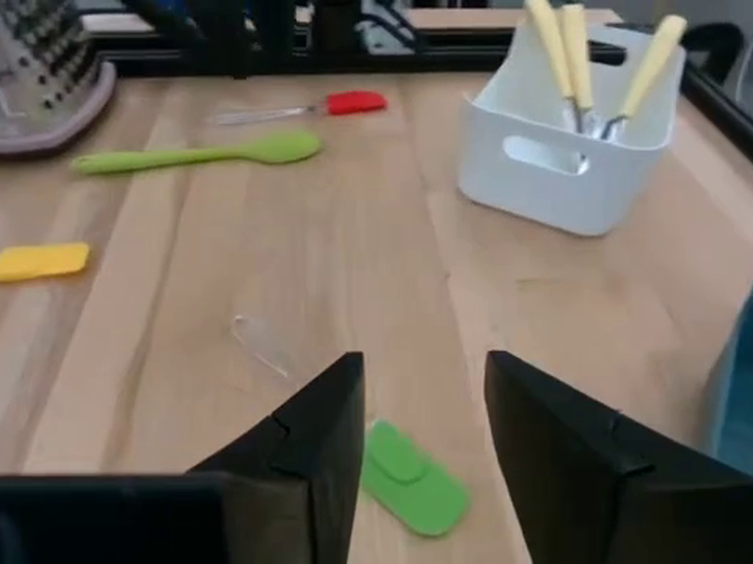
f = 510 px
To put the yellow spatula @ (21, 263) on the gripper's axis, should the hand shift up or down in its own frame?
down

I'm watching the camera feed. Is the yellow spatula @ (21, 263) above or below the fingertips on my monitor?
above

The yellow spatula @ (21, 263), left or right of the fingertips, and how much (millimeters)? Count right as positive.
-247

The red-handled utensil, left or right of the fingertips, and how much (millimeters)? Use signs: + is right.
-28

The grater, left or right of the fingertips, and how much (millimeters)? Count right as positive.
-290

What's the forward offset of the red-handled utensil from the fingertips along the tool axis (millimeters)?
430

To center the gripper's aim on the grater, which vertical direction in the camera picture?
up

